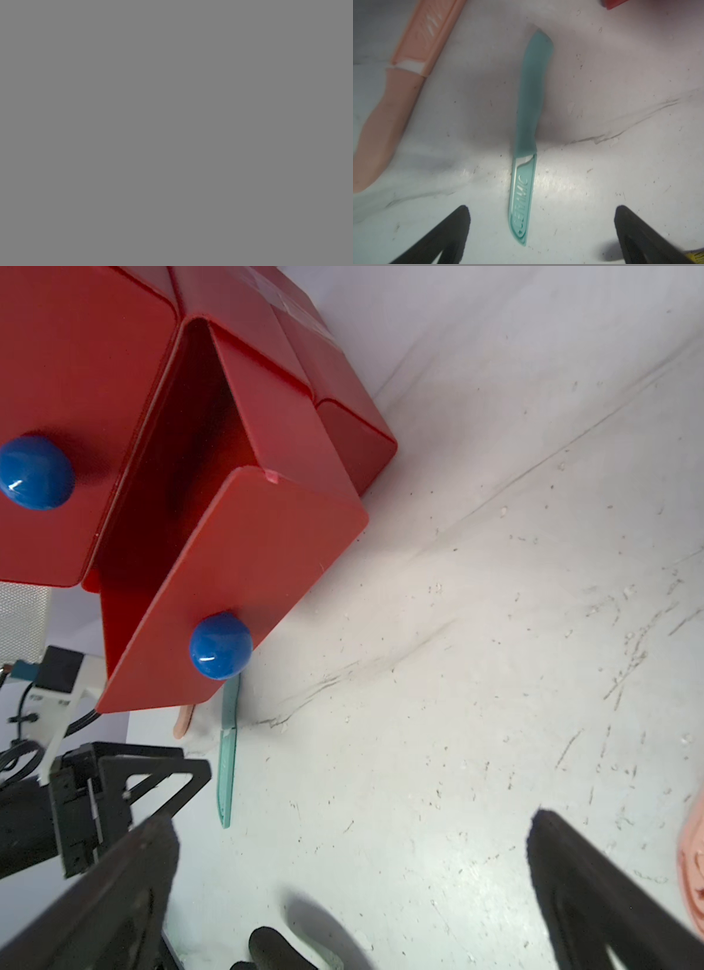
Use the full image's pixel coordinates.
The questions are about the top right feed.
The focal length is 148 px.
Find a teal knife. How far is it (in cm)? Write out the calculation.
Pixel: (530, 102)
Opposite edges: (512, 234), (541, 30)
Size in pixels = √((541 − 512)² + (234 − 30)²) = 206 px
Physical size ≈ 16.3 cm
Distance from the camera = focal length × physical size / size in pixels = 148 × 16.3 / 206 = 11.7 cm
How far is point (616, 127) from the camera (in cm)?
13.9
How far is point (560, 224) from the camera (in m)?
0.151
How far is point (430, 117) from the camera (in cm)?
10.7
